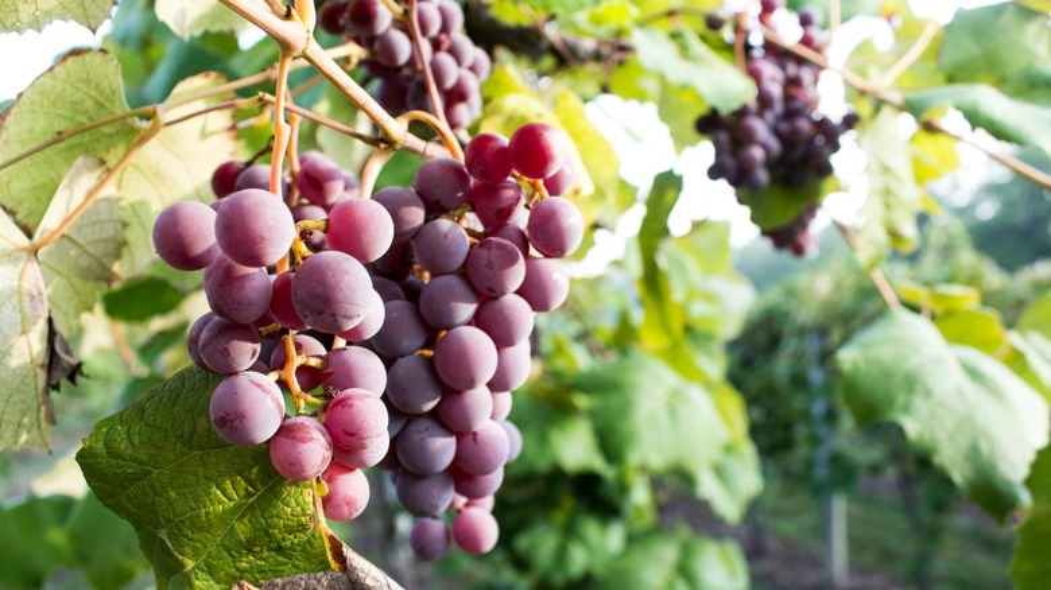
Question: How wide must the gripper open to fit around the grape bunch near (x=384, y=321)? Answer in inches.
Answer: approx. 4.2 inches

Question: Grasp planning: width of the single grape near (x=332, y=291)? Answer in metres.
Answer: approx. 0.018 metres

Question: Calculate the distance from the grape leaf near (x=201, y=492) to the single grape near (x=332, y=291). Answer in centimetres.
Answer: approx. 6.2 centimetres

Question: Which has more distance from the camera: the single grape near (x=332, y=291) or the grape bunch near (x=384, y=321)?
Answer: the grape bunch

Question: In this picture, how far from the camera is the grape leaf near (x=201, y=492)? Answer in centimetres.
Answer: approx. 24.4 centimetres

